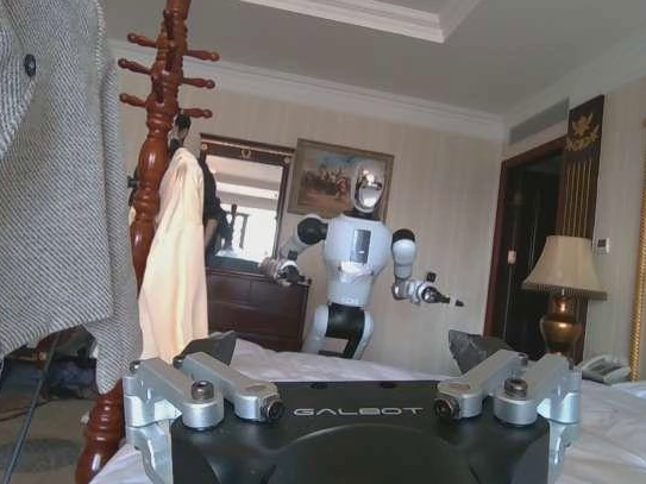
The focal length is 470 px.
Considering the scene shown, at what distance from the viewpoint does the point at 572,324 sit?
2.596 m

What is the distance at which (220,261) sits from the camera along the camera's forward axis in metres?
3.561

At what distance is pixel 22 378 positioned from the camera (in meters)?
2.932

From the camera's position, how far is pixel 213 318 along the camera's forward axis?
3.169m

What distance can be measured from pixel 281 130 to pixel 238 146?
0.389 meters

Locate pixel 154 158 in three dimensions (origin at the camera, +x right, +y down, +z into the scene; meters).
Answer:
(-0.470, -0.232, 1.293)

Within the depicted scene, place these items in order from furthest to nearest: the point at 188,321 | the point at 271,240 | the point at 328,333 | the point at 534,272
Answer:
the point at 271,240
the point at 534,272
the point at 328,333
the point at 188,321

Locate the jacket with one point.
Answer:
(19,167)

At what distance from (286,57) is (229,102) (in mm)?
610

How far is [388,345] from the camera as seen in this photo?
12.603 feet

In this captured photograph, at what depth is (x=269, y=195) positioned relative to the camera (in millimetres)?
3699

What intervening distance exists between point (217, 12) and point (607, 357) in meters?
3.015

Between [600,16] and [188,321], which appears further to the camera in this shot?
[600,16]

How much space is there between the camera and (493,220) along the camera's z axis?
4044 millimetres

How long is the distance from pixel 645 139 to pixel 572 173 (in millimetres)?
543

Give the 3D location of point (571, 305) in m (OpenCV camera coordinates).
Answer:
(1.408, 0.357, 2.662)

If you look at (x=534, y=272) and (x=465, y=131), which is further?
(x=465, y=131)

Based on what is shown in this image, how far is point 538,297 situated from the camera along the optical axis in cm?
378.5
